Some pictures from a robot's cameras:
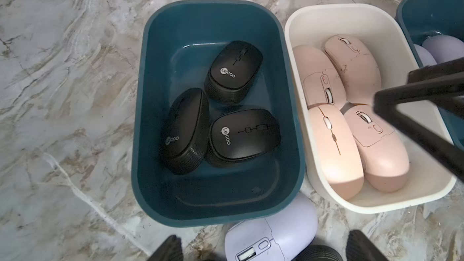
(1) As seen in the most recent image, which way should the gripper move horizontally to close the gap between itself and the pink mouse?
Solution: Right.
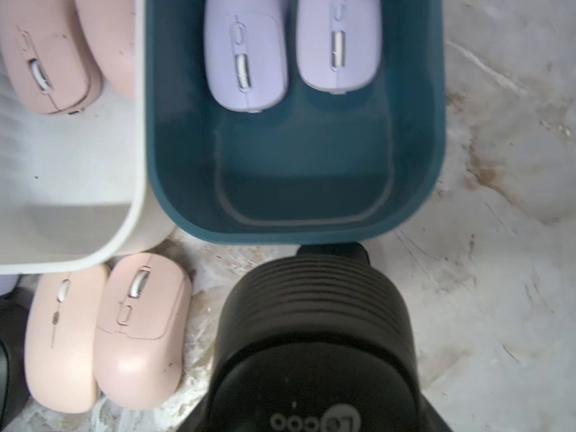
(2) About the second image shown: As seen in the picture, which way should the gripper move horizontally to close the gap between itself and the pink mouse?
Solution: Left.
